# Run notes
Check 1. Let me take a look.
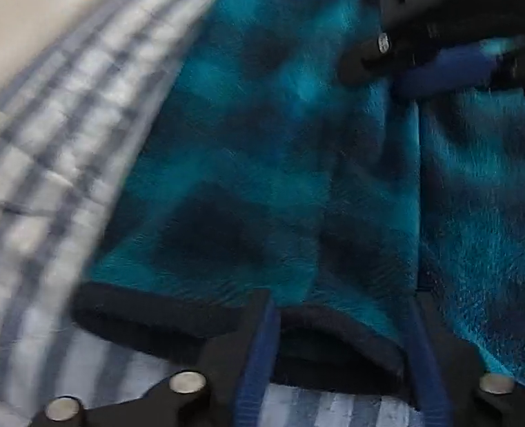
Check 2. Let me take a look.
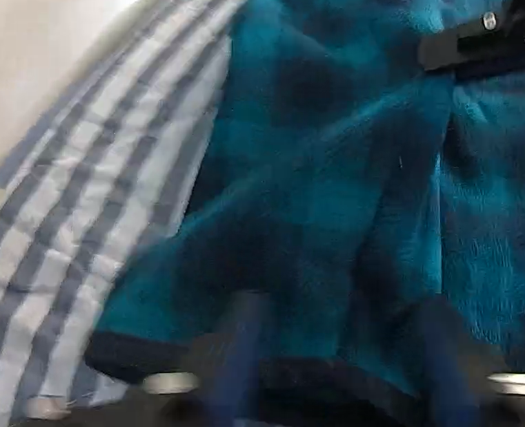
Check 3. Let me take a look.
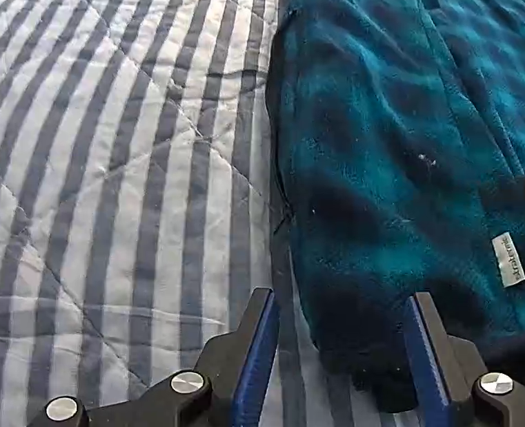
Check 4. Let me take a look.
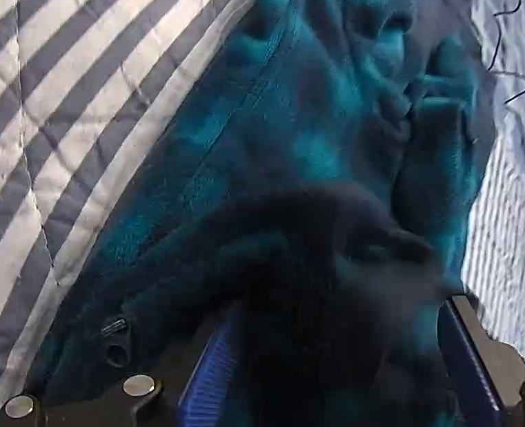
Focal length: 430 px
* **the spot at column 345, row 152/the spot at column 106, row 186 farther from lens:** spot at column 345, row 152
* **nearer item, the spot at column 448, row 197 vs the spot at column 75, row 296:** spot at column 75, row 296
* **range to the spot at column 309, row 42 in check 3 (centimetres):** 25.0
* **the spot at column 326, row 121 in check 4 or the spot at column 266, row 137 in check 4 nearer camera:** spot at column 266, row 137 in check 4
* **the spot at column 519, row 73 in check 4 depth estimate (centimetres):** 69.1
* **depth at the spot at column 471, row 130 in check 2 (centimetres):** 19.2
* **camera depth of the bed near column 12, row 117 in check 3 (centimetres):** 20.7
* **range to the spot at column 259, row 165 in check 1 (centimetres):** 16.5
